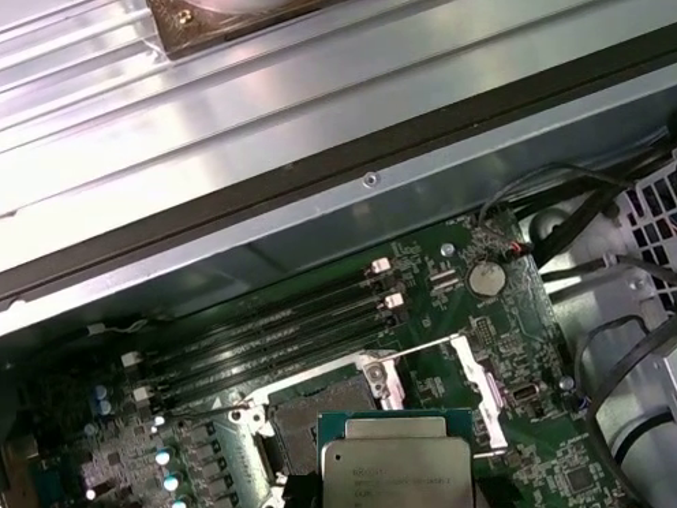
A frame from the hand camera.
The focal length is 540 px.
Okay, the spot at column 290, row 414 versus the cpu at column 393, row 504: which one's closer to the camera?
the cpu at column 393, row 504
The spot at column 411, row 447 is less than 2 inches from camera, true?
no
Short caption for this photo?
Processor above an open computer's motherboard
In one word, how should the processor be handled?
Gently
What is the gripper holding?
It appears to be holding a CPU with a metal lid at the bottom of the view.
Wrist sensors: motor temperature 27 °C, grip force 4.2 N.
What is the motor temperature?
The motor temperature is 27 °C.
